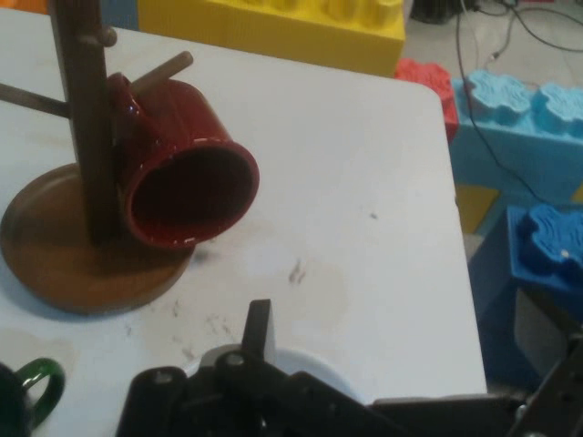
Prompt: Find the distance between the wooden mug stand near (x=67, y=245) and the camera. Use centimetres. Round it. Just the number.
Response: 44

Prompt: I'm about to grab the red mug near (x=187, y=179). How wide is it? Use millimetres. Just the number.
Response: 95

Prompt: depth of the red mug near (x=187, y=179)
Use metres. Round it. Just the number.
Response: 0.47

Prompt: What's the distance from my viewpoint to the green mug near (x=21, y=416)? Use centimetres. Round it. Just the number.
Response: 29

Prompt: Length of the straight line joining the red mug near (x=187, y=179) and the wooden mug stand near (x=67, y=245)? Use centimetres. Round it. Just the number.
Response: 11

